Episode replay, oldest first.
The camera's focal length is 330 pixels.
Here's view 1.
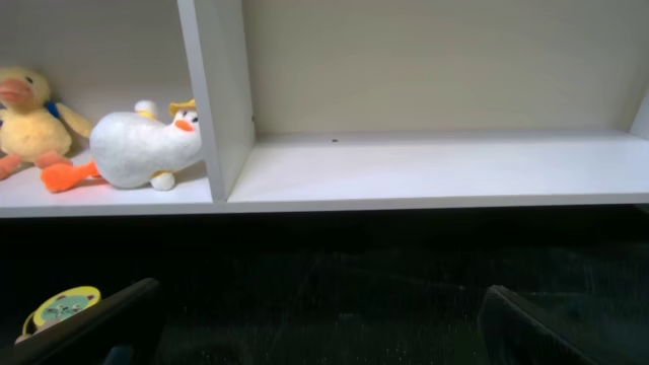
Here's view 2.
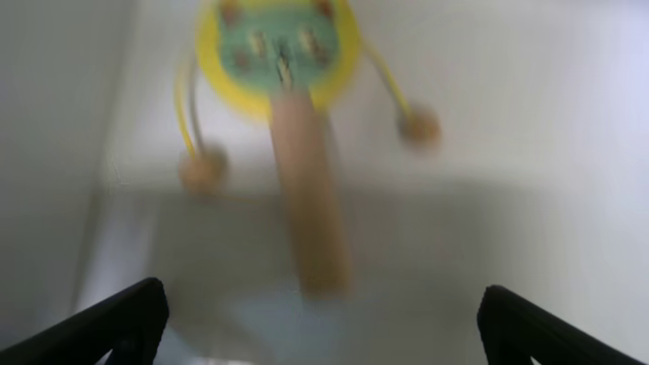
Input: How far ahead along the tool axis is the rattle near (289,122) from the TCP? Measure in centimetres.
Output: approx. 3.5 centimeters
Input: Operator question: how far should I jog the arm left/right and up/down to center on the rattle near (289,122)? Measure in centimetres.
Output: left by 1.2 centimeters, up by 4.0 centimeters
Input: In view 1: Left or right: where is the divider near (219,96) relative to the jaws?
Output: left
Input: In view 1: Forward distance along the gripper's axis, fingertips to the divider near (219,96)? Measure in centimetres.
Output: approx. 23.3 centimeters
